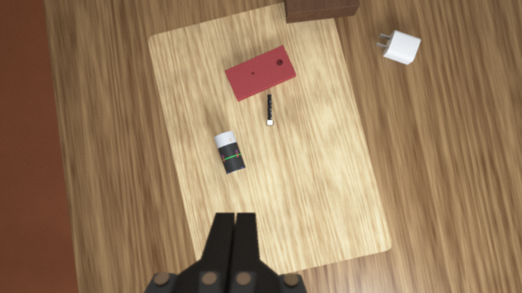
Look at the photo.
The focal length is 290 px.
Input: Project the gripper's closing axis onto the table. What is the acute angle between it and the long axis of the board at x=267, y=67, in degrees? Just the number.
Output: 24
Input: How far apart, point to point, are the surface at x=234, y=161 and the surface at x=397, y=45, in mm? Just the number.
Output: 251
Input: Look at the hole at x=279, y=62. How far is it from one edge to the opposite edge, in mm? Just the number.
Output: 8
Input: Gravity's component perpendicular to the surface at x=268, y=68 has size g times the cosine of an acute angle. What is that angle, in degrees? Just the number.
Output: 0
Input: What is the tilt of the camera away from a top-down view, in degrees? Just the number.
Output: 4
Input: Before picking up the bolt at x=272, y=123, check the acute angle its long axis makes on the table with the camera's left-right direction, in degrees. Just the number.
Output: 89
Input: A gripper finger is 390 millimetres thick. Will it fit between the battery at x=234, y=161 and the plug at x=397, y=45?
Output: No.
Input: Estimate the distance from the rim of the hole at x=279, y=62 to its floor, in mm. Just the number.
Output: 9
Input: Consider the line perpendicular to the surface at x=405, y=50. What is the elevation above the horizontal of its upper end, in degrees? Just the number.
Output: 89
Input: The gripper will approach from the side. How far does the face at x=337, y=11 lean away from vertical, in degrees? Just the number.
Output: 1
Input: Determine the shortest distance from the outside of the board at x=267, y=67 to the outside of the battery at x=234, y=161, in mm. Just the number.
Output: 41
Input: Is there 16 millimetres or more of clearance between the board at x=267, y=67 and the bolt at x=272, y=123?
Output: No.
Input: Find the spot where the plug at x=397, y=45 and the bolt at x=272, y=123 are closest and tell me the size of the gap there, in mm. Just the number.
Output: 149
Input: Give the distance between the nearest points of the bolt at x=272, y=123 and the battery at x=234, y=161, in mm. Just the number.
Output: 43
